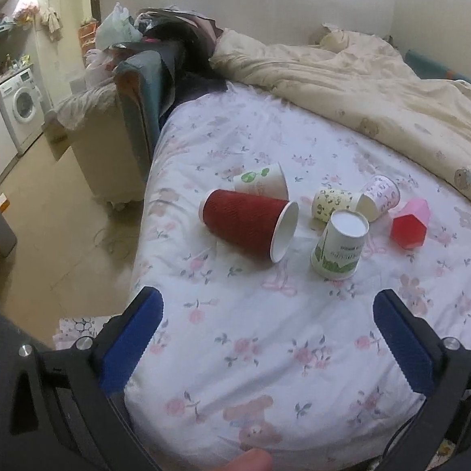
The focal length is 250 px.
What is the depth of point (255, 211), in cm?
31.3
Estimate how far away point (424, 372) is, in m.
0.059
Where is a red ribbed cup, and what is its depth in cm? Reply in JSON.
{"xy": [260, 224], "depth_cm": 30.4}
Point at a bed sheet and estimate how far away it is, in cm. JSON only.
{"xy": [278, 359], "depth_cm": 24.3}
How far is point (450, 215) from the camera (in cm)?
42.0
